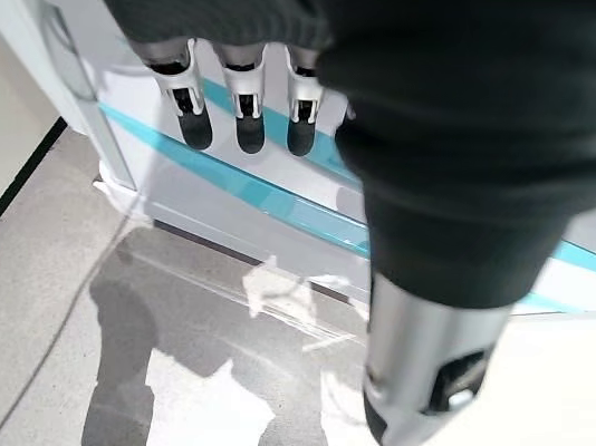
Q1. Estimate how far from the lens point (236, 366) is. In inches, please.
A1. 24.8 in

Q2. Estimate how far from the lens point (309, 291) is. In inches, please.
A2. 28.4 in

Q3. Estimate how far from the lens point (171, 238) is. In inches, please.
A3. 25.8 in

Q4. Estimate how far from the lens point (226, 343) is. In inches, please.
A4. 25.0 in

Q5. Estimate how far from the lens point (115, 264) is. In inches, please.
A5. 24.0 in

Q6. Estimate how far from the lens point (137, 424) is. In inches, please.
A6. 21.6 in

